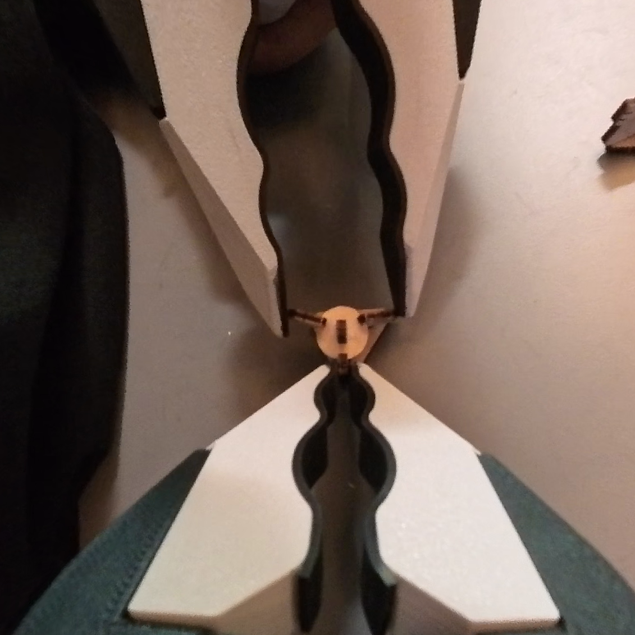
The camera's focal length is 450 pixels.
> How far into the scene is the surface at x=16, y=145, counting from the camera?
The camera is 18.1 cm from the surface at x=16, y=145.
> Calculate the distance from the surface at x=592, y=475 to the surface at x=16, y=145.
About 22.0 cm.
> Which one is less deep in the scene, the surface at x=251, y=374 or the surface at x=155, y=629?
The surface at x=155, y=629 is in front.
